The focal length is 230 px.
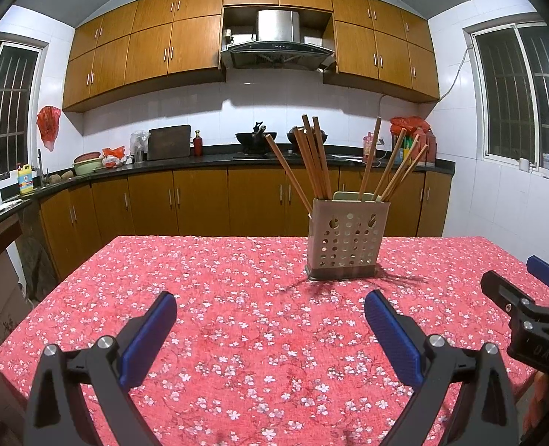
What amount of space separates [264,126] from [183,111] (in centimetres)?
87.8

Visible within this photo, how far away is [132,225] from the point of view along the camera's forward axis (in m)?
1.48

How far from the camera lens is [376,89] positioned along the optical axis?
1.74 metres

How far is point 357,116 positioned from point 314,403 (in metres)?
2.23

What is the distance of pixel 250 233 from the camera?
1587 millimetres

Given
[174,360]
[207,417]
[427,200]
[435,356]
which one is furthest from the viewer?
[427,200]

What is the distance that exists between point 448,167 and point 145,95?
2.88 m

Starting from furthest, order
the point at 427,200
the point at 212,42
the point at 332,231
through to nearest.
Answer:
the point at 427,200 > the point at 212,42 > the point at 332,231

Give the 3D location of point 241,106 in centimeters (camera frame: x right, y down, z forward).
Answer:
(-28.4, -101.8, 180.9)

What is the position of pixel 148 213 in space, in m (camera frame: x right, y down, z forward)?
(-0.904, -0.073, 1.463)

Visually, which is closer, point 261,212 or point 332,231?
point 332,231

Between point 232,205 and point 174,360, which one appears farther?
point 232,205

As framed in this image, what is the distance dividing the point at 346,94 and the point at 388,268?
1.98 m

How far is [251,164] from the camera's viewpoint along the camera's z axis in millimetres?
1436

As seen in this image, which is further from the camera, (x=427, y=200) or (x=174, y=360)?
(x=427, y=200)

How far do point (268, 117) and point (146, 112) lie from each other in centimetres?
115.4

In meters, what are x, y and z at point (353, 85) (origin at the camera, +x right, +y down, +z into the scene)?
(0.725, -1.259, 1.737)

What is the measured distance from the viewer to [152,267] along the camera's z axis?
0.40 metres

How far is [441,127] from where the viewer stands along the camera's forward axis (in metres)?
1.62

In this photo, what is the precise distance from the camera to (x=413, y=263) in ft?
1.40

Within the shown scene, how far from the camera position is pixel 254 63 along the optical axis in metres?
1.59

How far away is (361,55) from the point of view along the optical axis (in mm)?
1398

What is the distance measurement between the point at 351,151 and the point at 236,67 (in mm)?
1294
